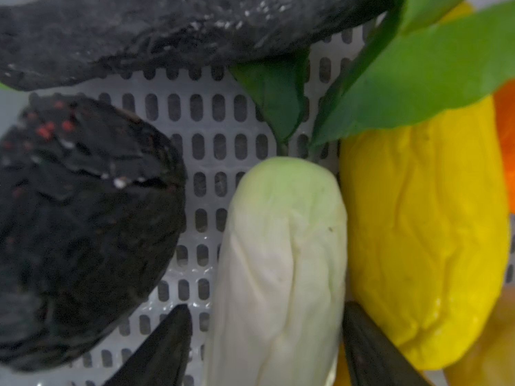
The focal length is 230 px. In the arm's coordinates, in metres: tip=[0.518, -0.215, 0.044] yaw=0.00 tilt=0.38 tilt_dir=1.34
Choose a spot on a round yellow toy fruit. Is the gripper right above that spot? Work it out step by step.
Round yellow toy fruit: pixel (424, 187)
Spot straight below the gripper: (260, 320)
Error right in the picture ≈ 0.044 m
Error up in the picture ≈ 0.053 m
Picture right, in the arm's axes = (cos(yaw), sin(yaw)) = (cos(0.00), sin(0.00)) = (1.000, 0.000)
Picture up, in the arm's axes = (-sin(yaw), cos(yaw)) = (0.000, 1.000)
Move = error right * picture right + error up * picture up = 0.044 * (1.000, 0.000) + 0.053 * (0.000, 1.000) = (0.044, 0.053) m
New position = tip + move = (0.518, -0.215) + (0.044, 0.053) = (0.562, -0.162) m
Length of the move = sqrt(0.044^2 + 0.053^2) = 0.069 m
Lined up (within 0.02 m)? 0.069 >= 0.02, so no
